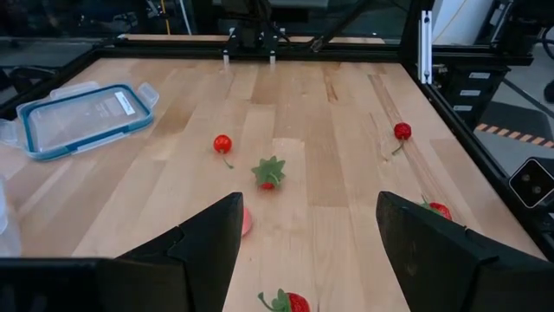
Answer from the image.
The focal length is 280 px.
1. Depth to pixel (51, 101), please. (in inches) Tell me briefly.
Looking through the camera, pixel (51, 101) is about 19.0 inches away.
2. How far from pixel (51, 101) is pixel (524, 88)? (in inches) Tell me briefly.
In the real scene, pixel (524, 88) and pixel (51, 101) are separated by 130.1 inches, point to point.
3. Which lies at a shorter distance from the camera: pixel (162, 241) or pixel (288, 22)? Tell me briefly.
Of pixel (162, 241) and pixel (288, 22), the shallower in depth is pixel (162, 241).
4. camera distance: pixel (69, 84) less than pixel (377, 244)? Reply YES or NO.
NO.
5. Estimate the true distance between pixel (69, 84) and pixel (447, 21). (in inches) Tell me briefly.
Pixel (69, 84) and pixel (447, 21) sit about 137.9 inches from each other.
